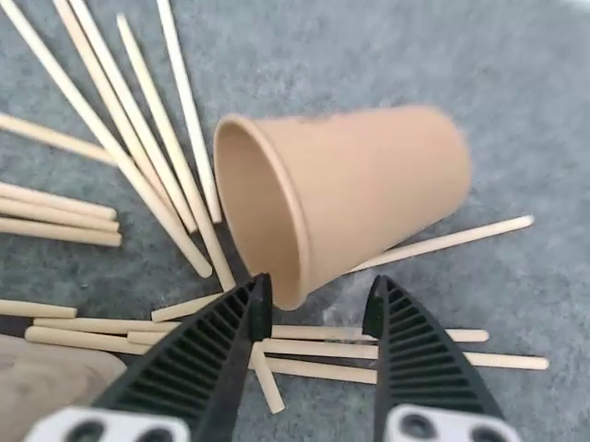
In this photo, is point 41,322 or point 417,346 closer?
point 417,346

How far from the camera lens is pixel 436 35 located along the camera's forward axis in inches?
9.90

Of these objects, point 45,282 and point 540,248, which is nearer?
point 45,282

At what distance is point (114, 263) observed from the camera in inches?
7.22

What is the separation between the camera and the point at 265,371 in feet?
0.572

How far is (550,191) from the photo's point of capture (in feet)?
0.782

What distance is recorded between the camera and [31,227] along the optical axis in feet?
0.587

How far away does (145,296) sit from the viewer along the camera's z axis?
0.598 ft

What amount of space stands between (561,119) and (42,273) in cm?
29.2

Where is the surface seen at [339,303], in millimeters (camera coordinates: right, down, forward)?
(22, 41, 197)

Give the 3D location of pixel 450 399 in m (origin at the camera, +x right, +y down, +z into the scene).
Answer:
(0.031, 0.036, 0.083)

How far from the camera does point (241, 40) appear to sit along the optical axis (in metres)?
0.224

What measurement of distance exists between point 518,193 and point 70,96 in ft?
0.770

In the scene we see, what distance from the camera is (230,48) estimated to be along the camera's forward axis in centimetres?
22.1

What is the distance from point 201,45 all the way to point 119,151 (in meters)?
0.072

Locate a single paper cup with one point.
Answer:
(350, 198)

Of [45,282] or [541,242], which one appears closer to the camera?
[45,282]

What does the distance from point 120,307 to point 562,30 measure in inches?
12.44
